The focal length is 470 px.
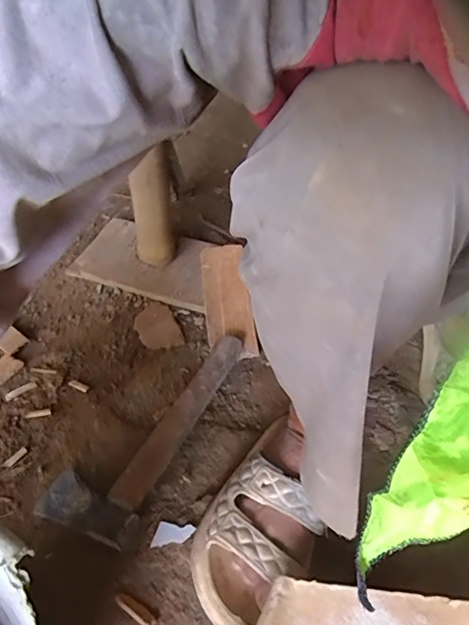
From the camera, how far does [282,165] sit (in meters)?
0.20

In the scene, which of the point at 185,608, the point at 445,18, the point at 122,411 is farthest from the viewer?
the point at 122,411

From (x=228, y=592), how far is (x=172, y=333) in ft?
1.19

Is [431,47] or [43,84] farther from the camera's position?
[43,84]

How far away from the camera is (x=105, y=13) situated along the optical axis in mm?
172

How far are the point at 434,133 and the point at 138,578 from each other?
0.46m

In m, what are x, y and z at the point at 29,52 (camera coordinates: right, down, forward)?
(-0.083, -0.106, 0.187)

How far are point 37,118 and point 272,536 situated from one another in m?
0.40

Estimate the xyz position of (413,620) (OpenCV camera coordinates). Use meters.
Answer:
(0.134, 0.230, 0.354)

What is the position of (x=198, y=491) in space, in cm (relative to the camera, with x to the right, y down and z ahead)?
(-4.0, 19.8, 51.9)

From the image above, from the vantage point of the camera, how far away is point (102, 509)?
0.48 meters

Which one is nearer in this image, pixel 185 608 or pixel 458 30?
pixel 458 30

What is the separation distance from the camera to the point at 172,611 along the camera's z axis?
437mm

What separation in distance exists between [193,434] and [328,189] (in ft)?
1.44

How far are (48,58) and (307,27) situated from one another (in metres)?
0.11

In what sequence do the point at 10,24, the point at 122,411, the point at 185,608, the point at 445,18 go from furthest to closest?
the point at 122,411
the point at 185,608
the point at 10,24
the point at 445,18

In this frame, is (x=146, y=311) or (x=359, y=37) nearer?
(x=359, y=37)

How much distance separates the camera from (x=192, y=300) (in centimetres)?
75.7

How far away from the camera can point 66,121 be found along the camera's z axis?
19.8cm

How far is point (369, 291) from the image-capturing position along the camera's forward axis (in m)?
0.21

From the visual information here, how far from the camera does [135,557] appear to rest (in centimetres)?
46.9

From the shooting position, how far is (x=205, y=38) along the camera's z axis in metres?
0.18

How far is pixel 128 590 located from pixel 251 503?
0.14 meters
